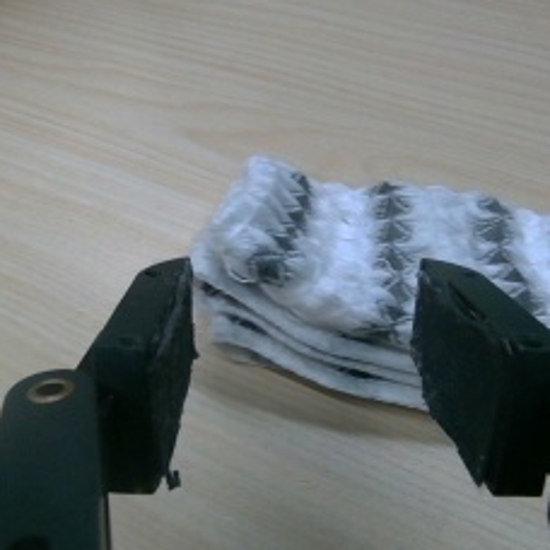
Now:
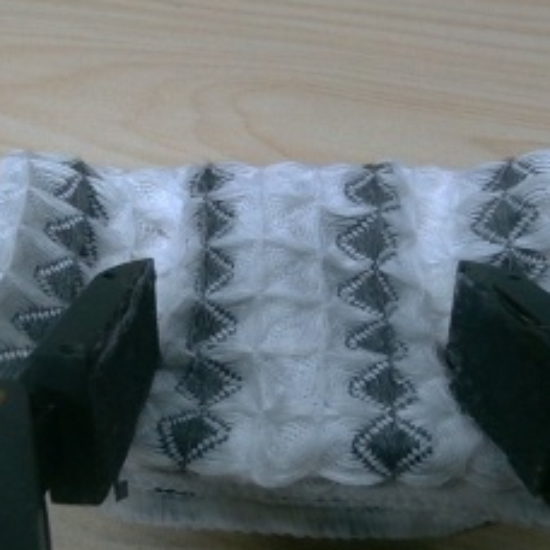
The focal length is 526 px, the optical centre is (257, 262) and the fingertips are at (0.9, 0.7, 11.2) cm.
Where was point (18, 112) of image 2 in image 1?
[227, 152]
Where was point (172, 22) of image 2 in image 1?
[342, 105]
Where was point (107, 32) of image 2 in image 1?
[292, 104]
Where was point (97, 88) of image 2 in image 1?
[288, 144]
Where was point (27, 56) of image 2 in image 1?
[232, 113]
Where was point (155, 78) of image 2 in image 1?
[333, 144]
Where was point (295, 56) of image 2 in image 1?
[440, 144]
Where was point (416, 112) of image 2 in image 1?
[533, 197]
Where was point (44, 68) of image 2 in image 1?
[246, 124]
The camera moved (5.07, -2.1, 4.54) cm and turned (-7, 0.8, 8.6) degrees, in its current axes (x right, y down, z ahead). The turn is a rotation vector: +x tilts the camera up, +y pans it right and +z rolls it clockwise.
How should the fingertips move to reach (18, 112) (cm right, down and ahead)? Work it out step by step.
In image 1: (227, 152)
Lens distortion: small
With the camera's turn undone = (227, 152) rotated by (7, -0.8, -8.6) degrees = (197, 89)
Parallax in x = 197 − 18 = 179 px
Pixels from centre = 197 − 257 = -60 px
Depth = (focal length × move right − pixels from centre × move ahead) / parallax = (526 × 5.07 − (-60) × 4.54) / 179 = (2666.82 − (-272.4)) / 179 = 2939.22 / 179 = 16.4 cm
Right of the camera = (x − centre x) × depth / focal length = (18 − 257) × 16.4 / 526 = -7.5 cm
Down from the camera = (y − centre y) × depth / focal length = (112 − 262) × 16.4 / 526 = -4.7 cm
Offset = (right, down, depth) − fingertips = (-7.5, -4.7, 16.4) − (0.9, 0.7, 11.2) = (-8.4, -5.4, 5.2) cm
Would closing now pinch that exact spot? no
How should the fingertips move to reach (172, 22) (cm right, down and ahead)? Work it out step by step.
In image 1: (342, 105)
Lens distortion: small
With the camera's turn undone = (342, 105) rotated by (7, -0.8, -8.6) degrees = (308, 21)
Parallax in x = 308 − 172 = 136 px
Pixels from centre = 308 − 257 = 51 px
Depth = (focal length × move right − pixels from centre × move ahead) / parallax = (526 × 5.07 − 51 × 4.54) / 136 = (2666.82 − 231.54) / 136 = 2435.28 / 136 = 17.9 cm
Right of the camera = (x − centre x) × depth / focal length = (172 − 257) × 17.9 / 526 = -2.9 cm
Down from the camera = (y − centre y) × depth / focal length = (22 − 262) × 17.9 / 526 = -8.2 cm
Offset = (right, down, depth) − fingertips = (-2.9, -8.2, 17.9) − (0.9, 0.7, 11.2) = (-3.8, -8.9, 6.7) cm
Would closing now pinch that exact spot? no
